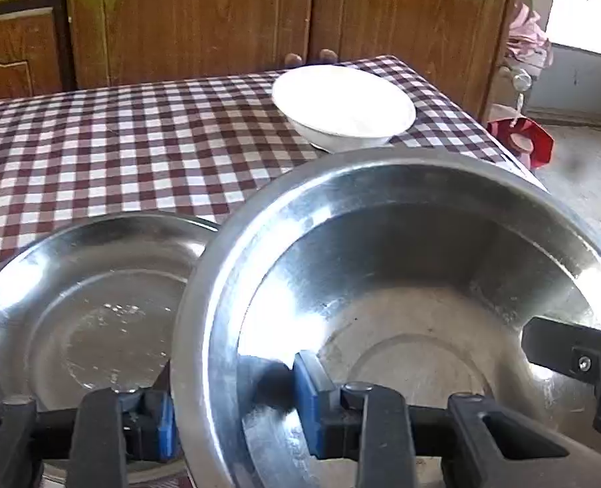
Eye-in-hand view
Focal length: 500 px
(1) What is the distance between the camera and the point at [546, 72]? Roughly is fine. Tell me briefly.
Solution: Somewhere near 170 centimeters.
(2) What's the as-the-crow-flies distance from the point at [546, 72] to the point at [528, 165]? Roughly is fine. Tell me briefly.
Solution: Close to 77 centimeters.
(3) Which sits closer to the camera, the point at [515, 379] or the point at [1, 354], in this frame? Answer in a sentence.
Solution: That's the point at [515, 379].
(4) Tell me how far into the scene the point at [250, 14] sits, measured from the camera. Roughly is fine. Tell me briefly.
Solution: 71 centimeters.
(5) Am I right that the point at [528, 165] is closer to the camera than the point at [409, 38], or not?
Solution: No.
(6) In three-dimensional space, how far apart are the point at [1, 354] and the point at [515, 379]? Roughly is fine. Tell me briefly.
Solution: Best guess: 29 centimeters.
